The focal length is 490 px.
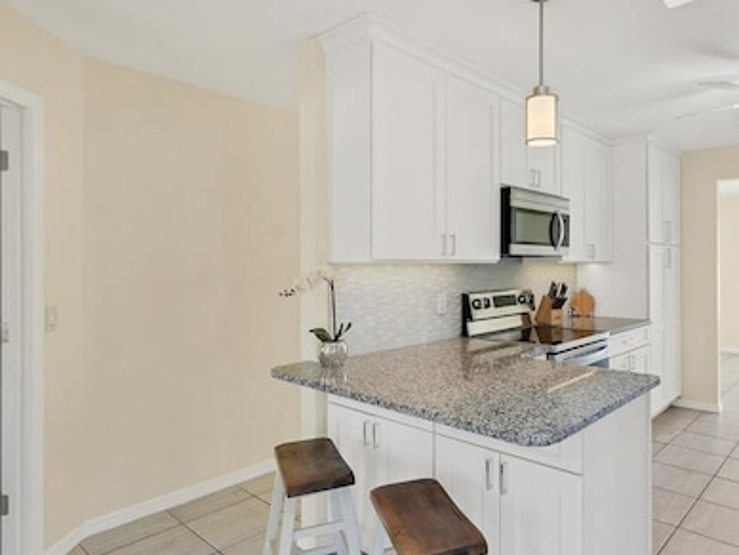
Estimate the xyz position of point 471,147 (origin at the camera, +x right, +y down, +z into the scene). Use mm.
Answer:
(593, -738, 2709)

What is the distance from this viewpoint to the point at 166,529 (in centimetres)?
289

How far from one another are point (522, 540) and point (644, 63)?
2440mm

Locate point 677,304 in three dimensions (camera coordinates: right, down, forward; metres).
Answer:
(2.98, 0.26, 4.30)

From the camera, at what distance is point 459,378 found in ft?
6.48

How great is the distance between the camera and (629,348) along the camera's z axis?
11.5ft

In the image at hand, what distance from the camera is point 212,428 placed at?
3.32 meters

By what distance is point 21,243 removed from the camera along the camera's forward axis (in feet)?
8.30

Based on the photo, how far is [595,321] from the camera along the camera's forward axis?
3794mm

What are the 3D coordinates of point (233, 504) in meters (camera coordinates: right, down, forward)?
(-0.76, 1.33, 3.12)

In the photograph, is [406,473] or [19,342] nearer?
[406,473]

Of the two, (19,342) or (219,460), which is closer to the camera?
(19,342)

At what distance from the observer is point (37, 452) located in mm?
2571

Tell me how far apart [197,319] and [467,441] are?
2.06 metres

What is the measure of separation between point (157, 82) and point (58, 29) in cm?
56

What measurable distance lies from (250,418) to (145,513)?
731mm

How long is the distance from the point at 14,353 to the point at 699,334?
505 cm

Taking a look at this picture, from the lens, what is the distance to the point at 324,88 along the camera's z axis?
2460 mm

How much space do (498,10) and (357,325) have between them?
1.62 m

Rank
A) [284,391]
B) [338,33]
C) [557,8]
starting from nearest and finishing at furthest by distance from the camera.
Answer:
[557,8] → [338,33] → [284,391]

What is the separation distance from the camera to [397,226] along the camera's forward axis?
7.72 ft

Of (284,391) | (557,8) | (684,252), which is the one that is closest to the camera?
(557,8)

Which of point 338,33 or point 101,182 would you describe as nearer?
point 338,33
